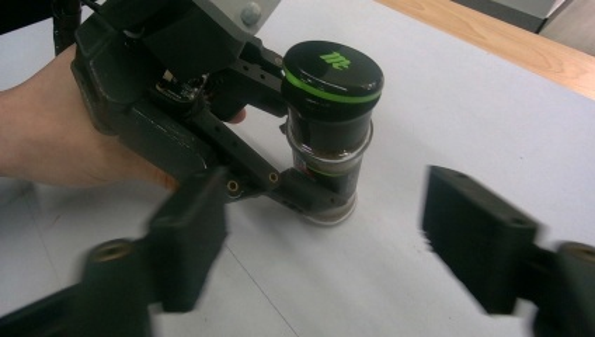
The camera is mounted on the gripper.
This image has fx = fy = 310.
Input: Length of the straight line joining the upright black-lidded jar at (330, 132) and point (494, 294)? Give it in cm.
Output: 7.6
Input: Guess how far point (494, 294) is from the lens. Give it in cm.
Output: 7.1
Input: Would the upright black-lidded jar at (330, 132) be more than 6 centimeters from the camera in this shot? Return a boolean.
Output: true
